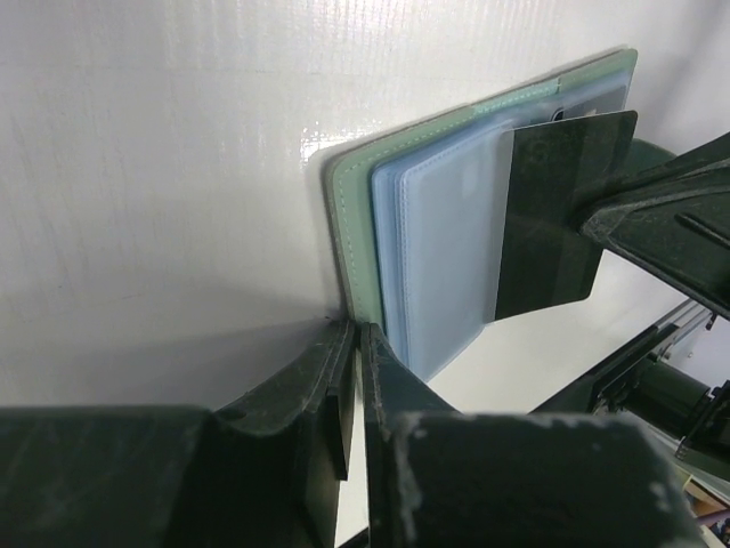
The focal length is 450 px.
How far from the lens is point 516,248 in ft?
0.577

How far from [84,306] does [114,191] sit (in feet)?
0.089

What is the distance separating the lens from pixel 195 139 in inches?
3.79

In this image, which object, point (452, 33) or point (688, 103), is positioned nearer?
point (452, 33)

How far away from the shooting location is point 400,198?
0.411 ft

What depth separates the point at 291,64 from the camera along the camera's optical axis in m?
0.102

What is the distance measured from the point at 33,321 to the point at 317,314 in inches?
2.90

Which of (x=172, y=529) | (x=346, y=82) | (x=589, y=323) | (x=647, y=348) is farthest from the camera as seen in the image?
(x=647, y=348)

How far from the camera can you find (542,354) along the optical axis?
285 millimetres

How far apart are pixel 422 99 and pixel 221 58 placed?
0.199 ft

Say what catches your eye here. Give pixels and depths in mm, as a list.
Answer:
- black credit card (559,217): 172 mm

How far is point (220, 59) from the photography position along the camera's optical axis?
92 mm

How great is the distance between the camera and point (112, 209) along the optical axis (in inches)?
3.63

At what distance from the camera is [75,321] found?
0.097 metres

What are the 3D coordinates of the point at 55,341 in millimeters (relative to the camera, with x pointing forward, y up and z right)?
(97, -14, -69)

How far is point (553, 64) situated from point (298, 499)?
168 millimetres

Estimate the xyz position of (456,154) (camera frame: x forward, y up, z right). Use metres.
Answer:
(0.134, 0.037, 0.027)

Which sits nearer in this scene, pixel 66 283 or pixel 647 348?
pixel 66 283
